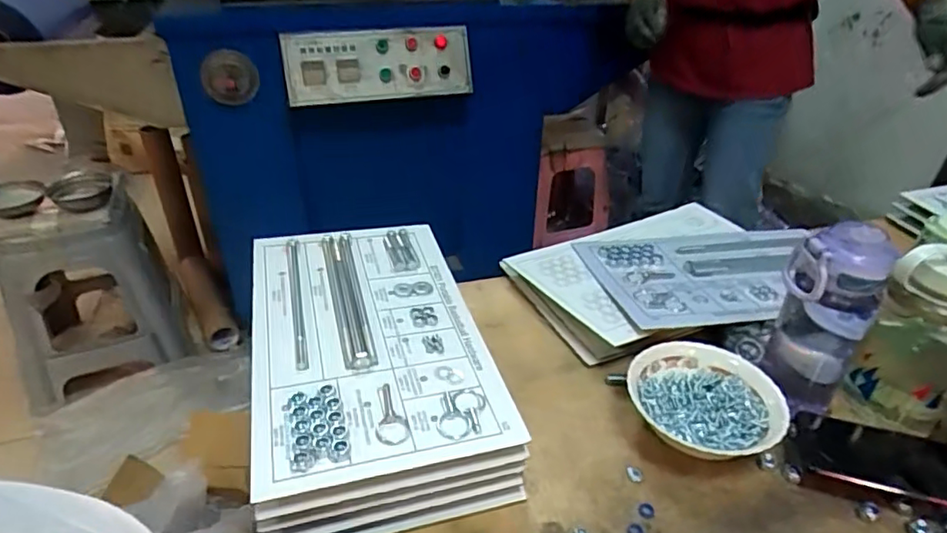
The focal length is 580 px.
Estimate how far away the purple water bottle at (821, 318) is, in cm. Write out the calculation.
Edge pixels: (866, 223), (790, 413)
Real span ≈ 20.5 cm
Apparent span = √((866 - 790)² + (413 - 223)²) = 205 px
Depth = focal length × real span / apparent span = 580 × 20.5 / 205 = 58.0 cm
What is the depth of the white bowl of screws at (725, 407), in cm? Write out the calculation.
Edge pixels: (627, 368), (787, 432)
Real span ≈ 17.5 cm
Apparent span = √((787 - 627)² + (432 - 368)²) = 172 px
Depth = focal length × real span / apparent span = 580 × 17.5 / 172 = 59.0 cm
